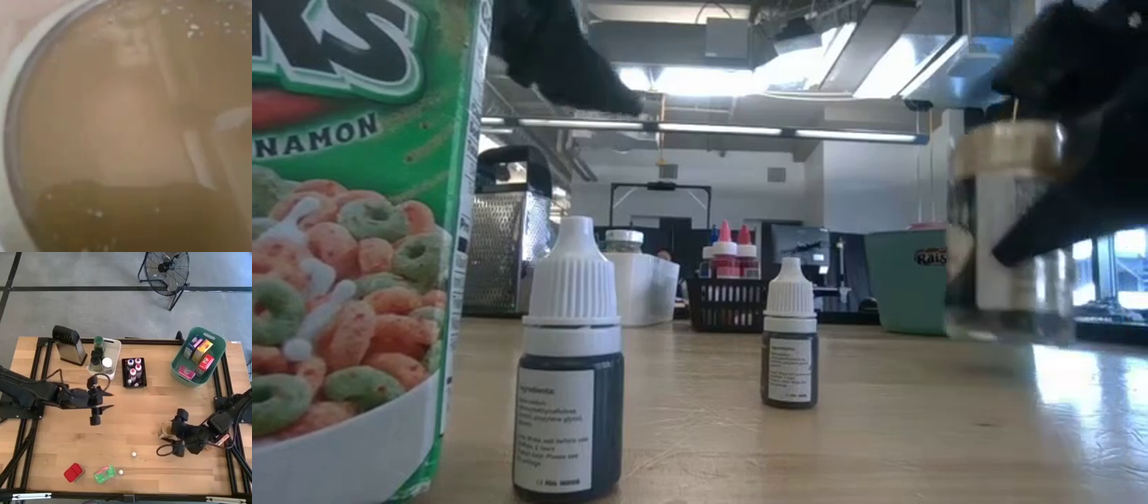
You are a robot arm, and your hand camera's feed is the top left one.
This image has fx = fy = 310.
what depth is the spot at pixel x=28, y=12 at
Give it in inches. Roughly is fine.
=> 9
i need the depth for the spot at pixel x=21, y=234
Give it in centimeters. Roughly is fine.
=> 4
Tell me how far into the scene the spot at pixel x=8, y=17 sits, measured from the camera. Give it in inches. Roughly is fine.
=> 9
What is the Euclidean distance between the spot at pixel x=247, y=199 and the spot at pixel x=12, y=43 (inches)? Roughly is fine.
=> 8
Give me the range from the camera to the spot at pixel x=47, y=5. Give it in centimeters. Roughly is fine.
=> 23
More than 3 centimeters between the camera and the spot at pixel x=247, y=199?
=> Yes.
